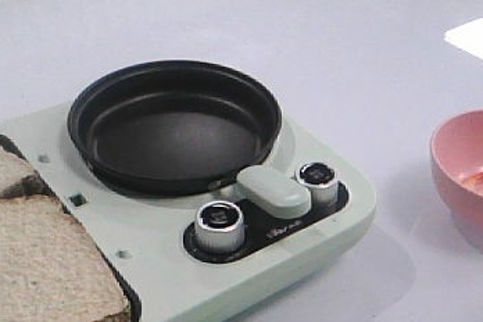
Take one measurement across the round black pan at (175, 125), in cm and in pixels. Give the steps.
Physical size ≈ 16.3 cm
Opposite edges: (67, 129), (281, 129)
Apparent size = 281 - 67 = 214 px
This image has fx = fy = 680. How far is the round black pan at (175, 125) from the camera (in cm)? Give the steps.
Distance from the camera = focal length * physical size / apparent size = 680 * 16.3 / 214 = 51.8 cm
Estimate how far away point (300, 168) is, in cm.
50.3
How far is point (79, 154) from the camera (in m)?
0.53
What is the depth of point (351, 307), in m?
0.51
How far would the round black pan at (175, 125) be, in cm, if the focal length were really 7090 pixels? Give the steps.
Distance from the camera = focal length * physical size / apparent size = 7090 * 16.3 / 214 = 540.0 cm
